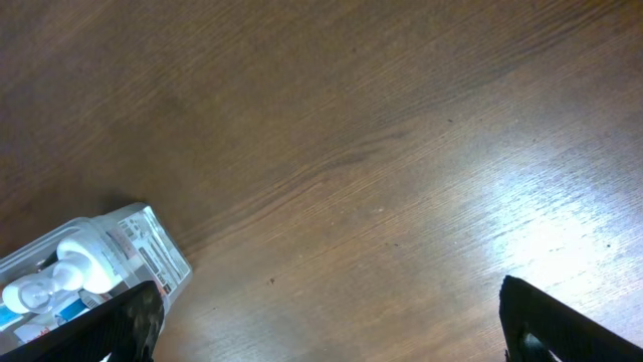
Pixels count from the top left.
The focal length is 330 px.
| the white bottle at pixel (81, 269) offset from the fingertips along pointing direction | 15.1 cm |
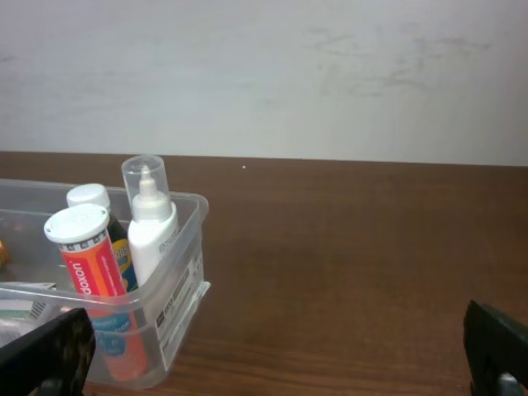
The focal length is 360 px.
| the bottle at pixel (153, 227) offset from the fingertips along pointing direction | 16.6 cm |
